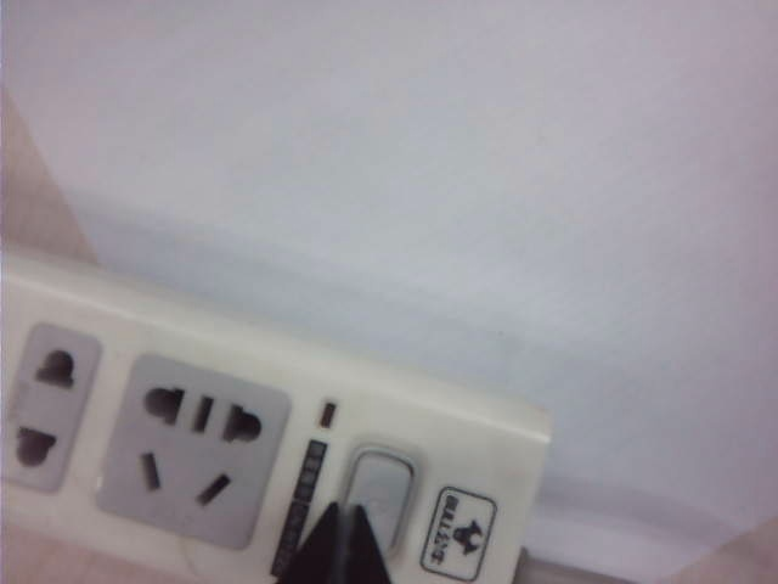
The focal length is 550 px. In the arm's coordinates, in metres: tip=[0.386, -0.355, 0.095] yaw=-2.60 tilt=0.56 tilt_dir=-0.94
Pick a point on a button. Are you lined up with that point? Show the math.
Button: pixel (382, 477)
Spot straight below the gripper: (360, 481)
Offset right in the image ≈ 0.004 m
Offset up in the image ≈ 0.001 m
Image right, in the arm's axes = (cos(yaw), sin(yaw)) = (cos(-2.60), sin(-2.60)) = (-0.857, -0.516)
Image up, in the arm's axes = (-sin(yaw), cos(yaw)) = (0.516, -0.857)
Move = offset right * image right + offset up * image up = 0.004 * (-0.857, -0.516) + 0.001 * (0.516, -0.857) = (-0.003, -0.003) m
Goal = tip + move = (0.386, -0.355) + (-0.003, -0.003) = (0.383, -0.358) m
Length of the move = sqrt((-0.003)^2 + (-0.003)^2) = 0.004 m
Lined up (within 0.02 m)? 0.004 < 0.02, so yes
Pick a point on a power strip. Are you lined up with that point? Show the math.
Power strip: pixel (182, 437)
Spot straight below the gripper: (360, 481)
Offset right in the image ≈ -0.037 m
Offset up in the image ≈ 0.009 m
Image right, in the arm's axes = (cos(yaw), sin(yaw)) = (cos(-2.60), sin(-2.60)) = (-0.857, -0.516)
Image up, in the arm's axes = (-sin(yaw), cos(yaw)) = (0.516, -0.857)
Move = offset right * image right + offset up * image up = -0.037 * (-0.857, -0.516) + 0.009 * (0.516, -0.857) = (0.036, 0.011) m
Goal = tip + move = (0.386, -0.355) + (0.036, 0.011) = (0.422, -0.344) m
Length of the move = sqrt(0.036^2 + 0.011^2) = 0.038 m
Lined up (within 0.02 m)? 0.038 >= 0.02, so no
